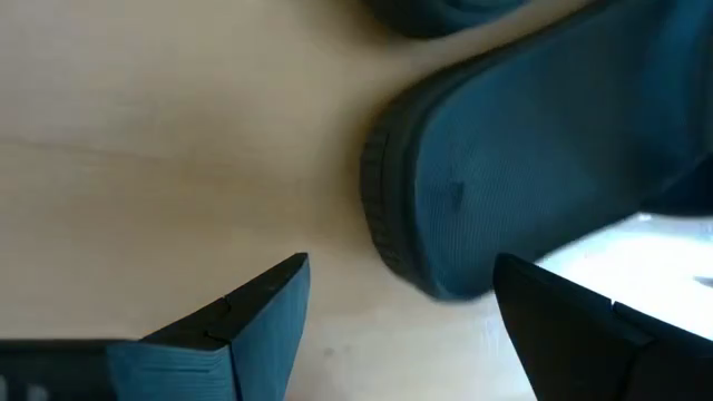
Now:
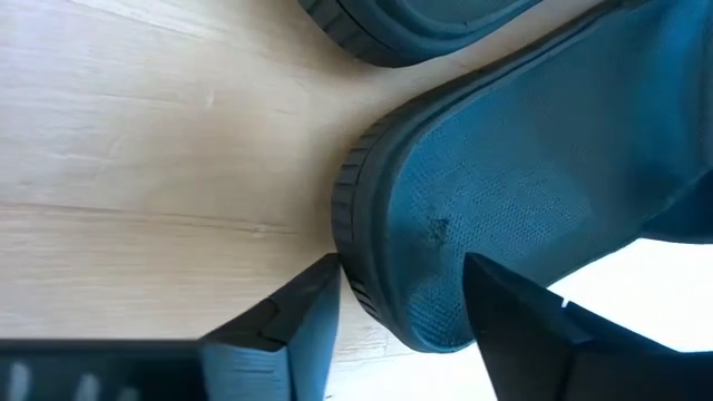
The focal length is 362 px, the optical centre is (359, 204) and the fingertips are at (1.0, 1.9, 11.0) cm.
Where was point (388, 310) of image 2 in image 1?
[412, 263]
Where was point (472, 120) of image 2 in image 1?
[486, 96]
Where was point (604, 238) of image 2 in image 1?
[605, 213]
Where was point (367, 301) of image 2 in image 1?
[392, 255]
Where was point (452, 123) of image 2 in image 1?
[468, 97]
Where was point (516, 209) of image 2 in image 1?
[526, 182]
